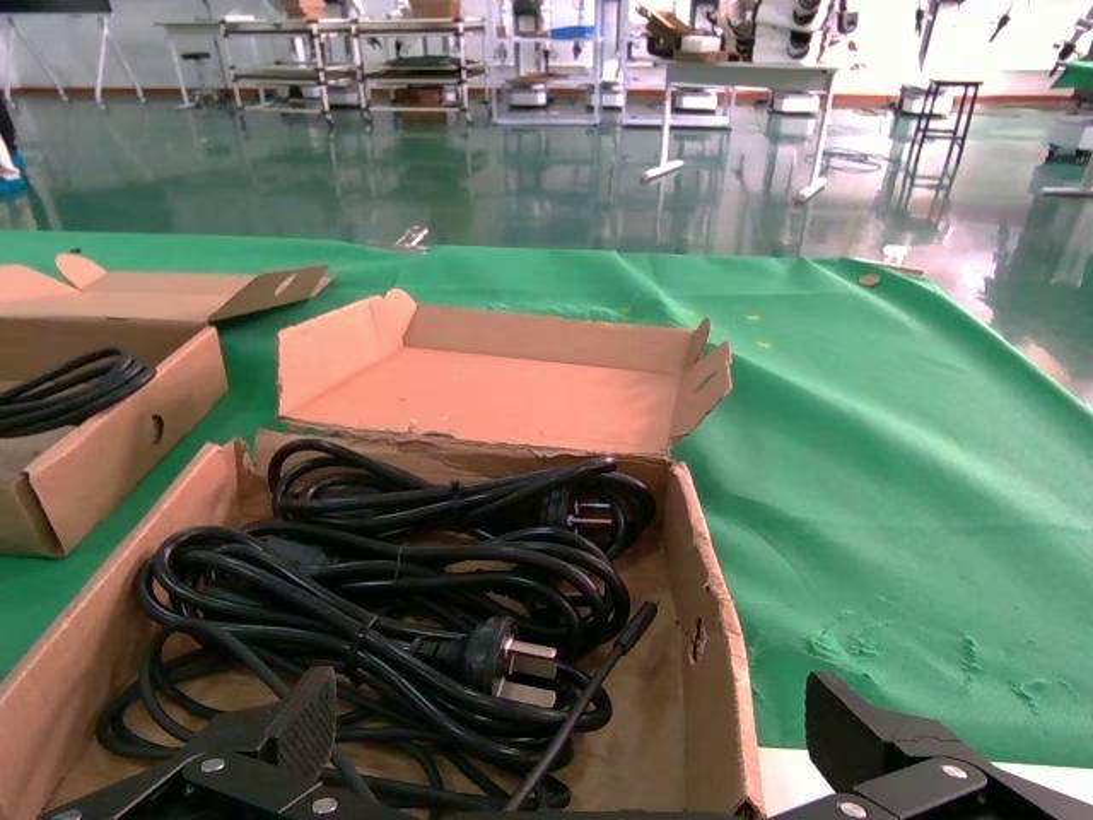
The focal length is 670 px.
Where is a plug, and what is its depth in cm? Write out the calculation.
Location: (487, 656)
Edges: (475, 687), (512, 621)
Size in pixels = sqrt((512 - 475)**2 + (687 - 621)**2) = 76 px
Actual size ~ 2.7 cm
Depth = focal length * actual size / size in pixels = 670 * 2.7 / 76 = 23.8 cm
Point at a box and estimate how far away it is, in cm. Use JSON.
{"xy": [55, 503], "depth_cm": 33.5}
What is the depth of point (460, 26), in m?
4.560
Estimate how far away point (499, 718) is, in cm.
23.7
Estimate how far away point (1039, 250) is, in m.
2.707
